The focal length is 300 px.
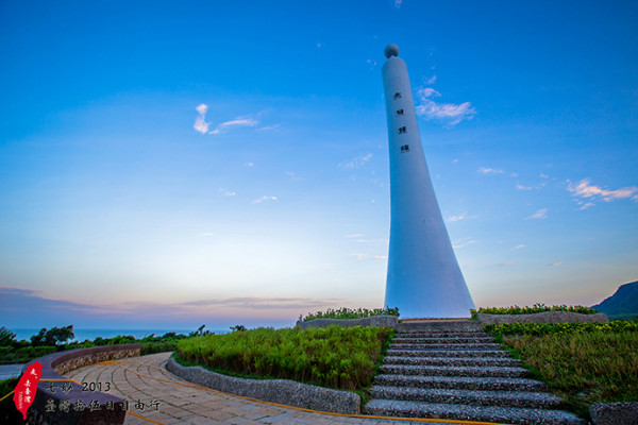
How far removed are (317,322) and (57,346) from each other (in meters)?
8.15

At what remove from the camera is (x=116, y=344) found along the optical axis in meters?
10.9

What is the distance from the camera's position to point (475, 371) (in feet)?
16.1

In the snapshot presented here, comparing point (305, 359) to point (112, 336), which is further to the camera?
point (112, 336)

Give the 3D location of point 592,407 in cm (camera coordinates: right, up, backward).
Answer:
(296, -211, -328)

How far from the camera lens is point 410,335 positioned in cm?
780

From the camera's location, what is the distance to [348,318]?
1064 centimetres

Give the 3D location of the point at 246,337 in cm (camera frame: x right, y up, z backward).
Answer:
(-194, -333, -808)

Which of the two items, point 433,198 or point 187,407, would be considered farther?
point 433,198

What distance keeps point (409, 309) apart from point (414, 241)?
313cm

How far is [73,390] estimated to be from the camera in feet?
9.73

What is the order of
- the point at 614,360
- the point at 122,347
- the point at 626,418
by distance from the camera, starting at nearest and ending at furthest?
the point at 626,418 → the point at 614,360 → the point at 122,347

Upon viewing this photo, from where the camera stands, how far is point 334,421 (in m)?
3.80

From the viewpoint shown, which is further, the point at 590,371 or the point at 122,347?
the point at 122,347

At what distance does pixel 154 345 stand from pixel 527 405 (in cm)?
1387

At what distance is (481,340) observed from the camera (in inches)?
265

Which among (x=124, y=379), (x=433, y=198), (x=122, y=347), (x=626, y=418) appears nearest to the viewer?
(x=626, y=418)

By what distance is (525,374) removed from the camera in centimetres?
466

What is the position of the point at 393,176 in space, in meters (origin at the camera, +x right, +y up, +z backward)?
(3.90, 1.85, -15.77)

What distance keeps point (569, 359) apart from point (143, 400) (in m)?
6.77

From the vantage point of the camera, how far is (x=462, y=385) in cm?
455

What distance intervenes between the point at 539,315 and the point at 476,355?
3787mm

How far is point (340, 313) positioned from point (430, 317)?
432 centimetres
